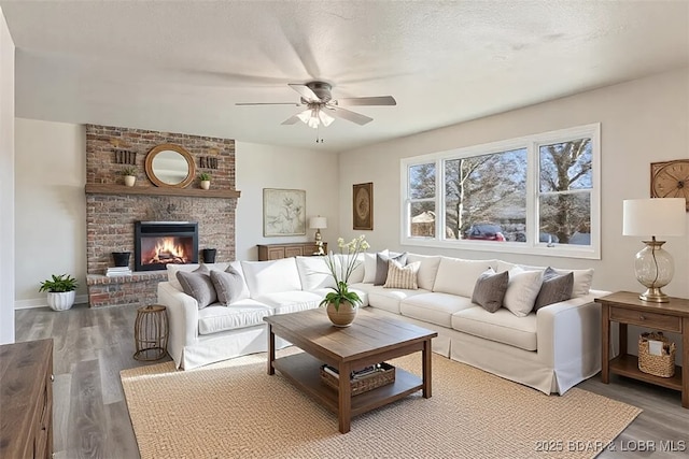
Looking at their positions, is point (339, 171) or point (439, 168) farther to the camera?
point (339, 171)

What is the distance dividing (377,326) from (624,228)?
86.3 inches

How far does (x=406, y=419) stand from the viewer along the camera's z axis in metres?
2.54

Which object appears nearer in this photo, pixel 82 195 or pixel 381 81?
pixel 381 81

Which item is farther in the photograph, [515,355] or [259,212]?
[259,212]

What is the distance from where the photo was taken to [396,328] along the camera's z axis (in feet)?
9.82

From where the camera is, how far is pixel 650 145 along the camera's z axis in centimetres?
371

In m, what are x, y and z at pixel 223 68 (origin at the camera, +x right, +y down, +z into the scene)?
(-1.12, -1.50, 3.56)

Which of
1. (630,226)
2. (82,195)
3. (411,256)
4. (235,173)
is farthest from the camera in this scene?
(235,173)

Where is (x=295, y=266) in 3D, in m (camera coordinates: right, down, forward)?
(-0.60, 0.45, 4.75)

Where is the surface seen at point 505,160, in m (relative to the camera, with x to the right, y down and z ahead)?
(2.19, -0.94, 5.22)

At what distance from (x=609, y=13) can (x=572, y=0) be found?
36 centimetres

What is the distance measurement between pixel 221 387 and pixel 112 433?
793mm

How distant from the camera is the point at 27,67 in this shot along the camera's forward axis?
11.6 ft

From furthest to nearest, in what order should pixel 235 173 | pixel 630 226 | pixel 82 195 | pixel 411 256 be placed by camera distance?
pixel 235 173 → pixel 82 195 → pixel 411 256 → pixel 630 226

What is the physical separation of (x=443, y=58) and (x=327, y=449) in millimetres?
3133

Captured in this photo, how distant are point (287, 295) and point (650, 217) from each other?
133 inches

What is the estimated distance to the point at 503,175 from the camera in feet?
17.2

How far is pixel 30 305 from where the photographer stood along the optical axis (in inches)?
219

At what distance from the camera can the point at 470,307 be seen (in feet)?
12.1

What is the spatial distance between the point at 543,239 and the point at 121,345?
497 cm

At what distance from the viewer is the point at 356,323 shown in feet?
10.3

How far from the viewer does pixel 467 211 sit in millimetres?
5723
